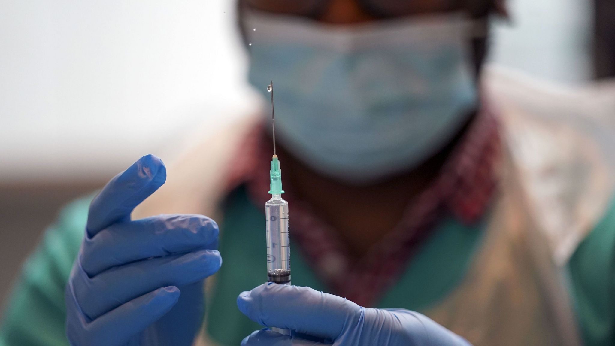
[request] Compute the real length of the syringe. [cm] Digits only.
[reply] 11.4
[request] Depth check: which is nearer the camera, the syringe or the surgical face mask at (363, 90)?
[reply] syringe
